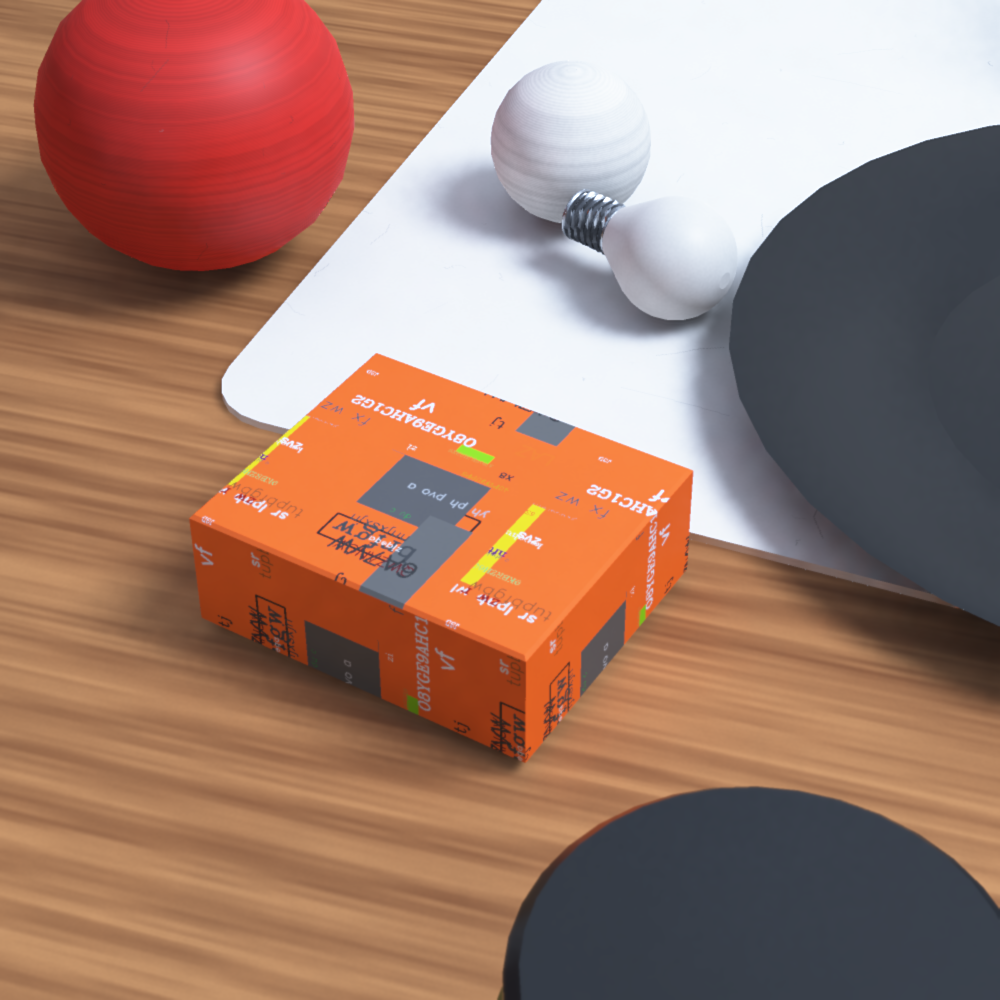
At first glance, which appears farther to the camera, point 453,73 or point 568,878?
point 453,73

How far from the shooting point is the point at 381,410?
0.47 m

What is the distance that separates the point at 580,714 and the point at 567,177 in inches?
6.71

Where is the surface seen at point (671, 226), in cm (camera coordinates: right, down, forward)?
(4.2, -6.7, 53.1)

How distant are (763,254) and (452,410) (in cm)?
11.4

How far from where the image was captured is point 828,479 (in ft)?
1.57

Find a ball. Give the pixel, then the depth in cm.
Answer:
[569, 137], 55.6 cm

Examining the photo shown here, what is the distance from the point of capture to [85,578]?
48.0cm

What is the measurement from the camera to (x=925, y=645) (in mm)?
462

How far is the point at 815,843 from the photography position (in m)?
0.27

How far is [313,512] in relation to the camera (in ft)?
1.47

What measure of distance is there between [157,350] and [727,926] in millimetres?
317

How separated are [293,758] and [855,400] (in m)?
0.16

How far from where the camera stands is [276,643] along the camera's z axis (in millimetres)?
455

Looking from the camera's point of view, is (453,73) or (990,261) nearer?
(990,261)

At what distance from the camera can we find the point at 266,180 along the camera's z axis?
53.0cm

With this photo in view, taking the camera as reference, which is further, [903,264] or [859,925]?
[903,264]

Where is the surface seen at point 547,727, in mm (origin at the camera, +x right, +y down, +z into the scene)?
(10, 46, 436)
